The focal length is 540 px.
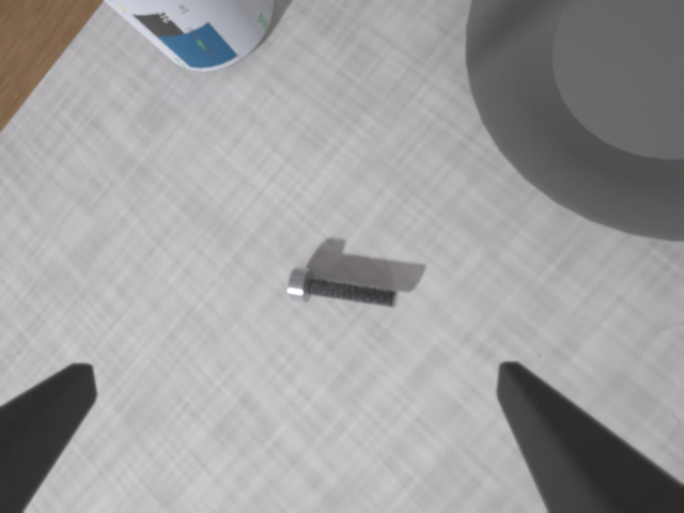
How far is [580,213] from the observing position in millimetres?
202

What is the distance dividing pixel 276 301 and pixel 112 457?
11.1 cm

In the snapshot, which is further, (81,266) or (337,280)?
(81,266)

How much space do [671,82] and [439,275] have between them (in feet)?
0.395

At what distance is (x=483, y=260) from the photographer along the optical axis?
0.229 meters

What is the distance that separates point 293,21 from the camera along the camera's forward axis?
266 mm

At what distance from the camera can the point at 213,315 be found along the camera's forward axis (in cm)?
25.7

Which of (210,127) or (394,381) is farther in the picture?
(210,127)

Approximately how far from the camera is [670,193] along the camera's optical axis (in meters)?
0.204

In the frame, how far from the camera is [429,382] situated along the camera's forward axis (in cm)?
22.8

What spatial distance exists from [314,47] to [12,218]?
0.188 meters

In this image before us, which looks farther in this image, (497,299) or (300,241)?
(300,241)

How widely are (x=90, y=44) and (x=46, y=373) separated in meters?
0.178

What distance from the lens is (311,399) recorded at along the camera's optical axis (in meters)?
0.240

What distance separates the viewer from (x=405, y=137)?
0.803ft

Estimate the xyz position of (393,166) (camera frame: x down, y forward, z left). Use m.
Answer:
(-0.041, 0.244, -0.024)

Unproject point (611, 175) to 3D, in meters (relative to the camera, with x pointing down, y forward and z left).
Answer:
(-0.032, 0.211, -0.106)
